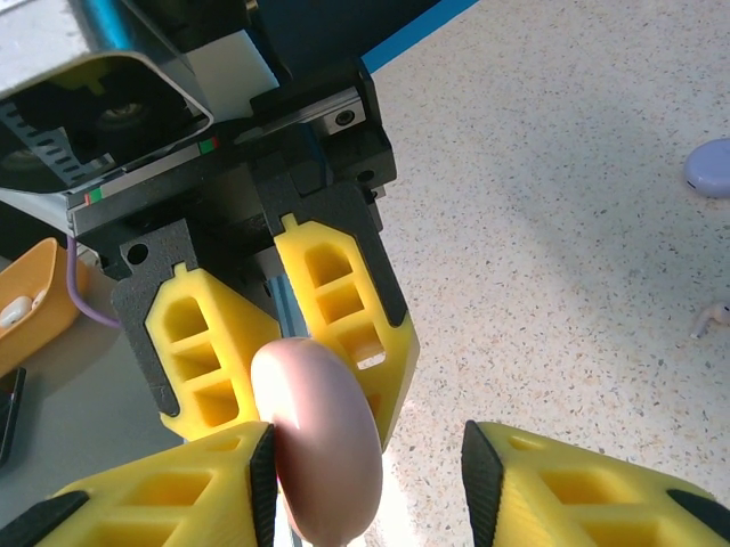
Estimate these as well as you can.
The range from the camera to the surface at (468, 181) is 0.46 m.
The range from the camera to the surface at (145, 388) is 0.54 m.
The range from the camera to the surface at (139, 98) is 0.08 m.
The range from the camera to the surface at (678, 48) is 0.42 m.
The range from the camera to the surface at (220, 252) is 0.14 m.
The range from the camera to the surface at (276, 269) is 0.17 m.
